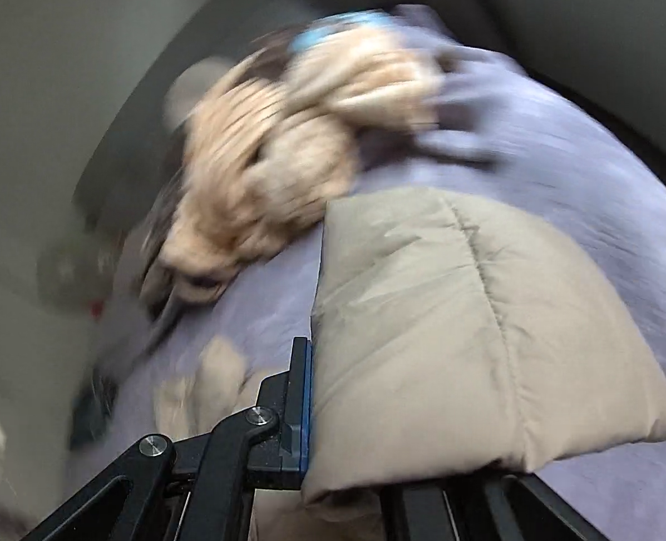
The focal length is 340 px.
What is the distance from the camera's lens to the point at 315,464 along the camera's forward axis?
0.227 feet

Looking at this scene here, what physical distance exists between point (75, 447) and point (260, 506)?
901 millimetres

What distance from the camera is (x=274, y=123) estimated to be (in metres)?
0.40

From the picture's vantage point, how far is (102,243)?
61.14 inches

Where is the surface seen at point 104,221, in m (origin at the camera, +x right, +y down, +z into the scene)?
(-1.139, -0.241, 1.445)

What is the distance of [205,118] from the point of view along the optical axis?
45.3 cm

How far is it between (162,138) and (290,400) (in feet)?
4.89

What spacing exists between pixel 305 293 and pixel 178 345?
1.183 ft

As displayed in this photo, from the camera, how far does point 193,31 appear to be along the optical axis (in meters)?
1.02

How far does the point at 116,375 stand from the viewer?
790 millimetres

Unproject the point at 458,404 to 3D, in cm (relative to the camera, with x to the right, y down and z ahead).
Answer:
(2.6, 2.8, 6.5)

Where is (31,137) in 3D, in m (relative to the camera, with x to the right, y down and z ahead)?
(-1.490, -0.658, 1.126)

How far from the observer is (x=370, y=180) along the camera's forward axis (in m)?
0.43

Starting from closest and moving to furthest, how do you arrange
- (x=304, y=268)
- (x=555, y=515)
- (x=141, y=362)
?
1. (x=555, y=515)
2. (x=304, y=268)
3. (x=141, y=362)

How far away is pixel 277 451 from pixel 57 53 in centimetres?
182.5

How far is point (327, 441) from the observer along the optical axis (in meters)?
0.07

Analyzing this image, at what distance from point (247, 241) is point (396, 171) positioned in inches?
8.85

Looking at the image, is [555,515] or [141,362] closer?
[555,515]

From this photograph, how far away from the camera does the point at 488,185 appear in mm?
313

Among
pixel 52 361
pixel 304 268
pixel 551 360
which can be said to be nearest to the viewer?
pixel 551 360

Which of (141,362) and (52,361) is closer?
(141,362)

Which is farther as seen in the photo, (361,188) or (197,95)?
(197,95)

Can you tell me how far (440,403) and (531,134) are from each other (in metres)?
0.32
